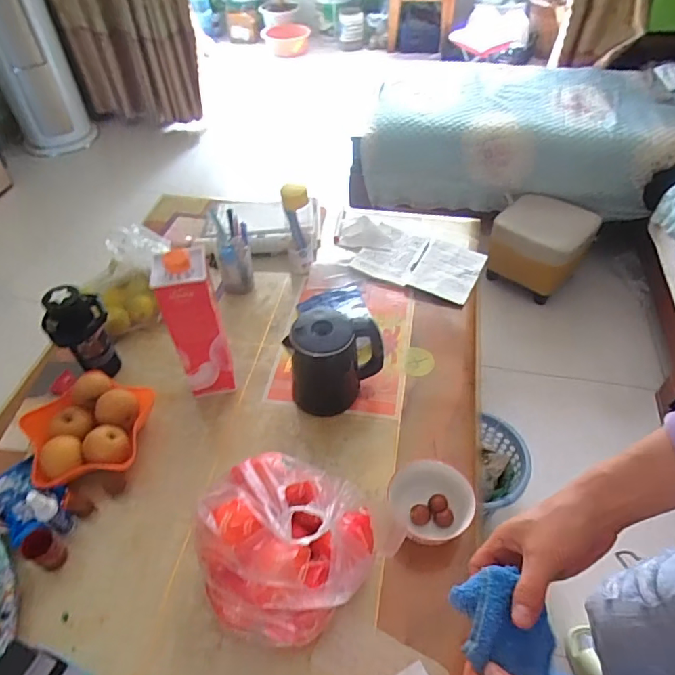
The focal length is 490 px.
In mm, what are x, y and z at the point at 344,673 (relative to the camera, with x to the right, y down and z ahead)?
(9, 450, 640)

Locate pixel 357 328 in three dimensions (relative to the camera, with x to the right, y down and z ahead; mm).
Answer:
(35, -14, 859)

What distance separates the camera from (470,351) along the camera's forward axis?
1.051 metres

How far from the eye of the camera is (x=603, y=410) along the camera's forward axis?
1.584 metres

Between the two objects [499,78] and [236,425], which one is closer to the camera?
[236,425]

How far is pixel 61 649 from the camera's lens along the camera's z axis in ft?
2.176

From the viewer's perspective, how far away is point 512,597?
367 millimetres

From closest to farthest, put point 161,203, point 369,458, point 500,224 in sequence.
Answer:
point 369,458
point 161,203
point 500,224

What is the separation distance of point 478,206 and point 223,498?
181.1 centimetres

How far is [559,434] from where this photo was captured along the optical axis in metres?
1.557

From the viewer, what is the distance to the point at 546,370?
1.655 m

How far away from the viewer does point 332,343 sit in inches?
32.85

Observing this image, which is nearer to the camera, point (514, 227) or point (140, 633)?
point (140, 633)

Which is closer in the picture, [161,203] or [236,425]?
[236,425]

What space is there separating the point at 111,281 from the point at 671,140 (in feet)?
6.316

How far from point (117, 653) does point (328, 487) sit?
0.368 m

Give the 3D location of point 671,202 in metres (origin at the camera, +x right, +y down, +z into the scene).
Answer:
(1.084, -0.434, 1.634)

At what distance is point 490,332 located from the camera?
174.2cm

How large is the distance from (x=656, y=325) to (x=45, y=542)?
1.958m

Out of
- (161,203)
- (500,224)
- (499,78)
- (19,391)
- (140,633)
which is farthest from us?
(499,78)

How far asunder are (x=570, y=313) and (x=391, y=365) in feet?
3.623

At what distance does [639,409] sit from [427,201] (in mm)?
1127

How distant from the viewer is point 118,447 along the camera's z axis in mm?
816
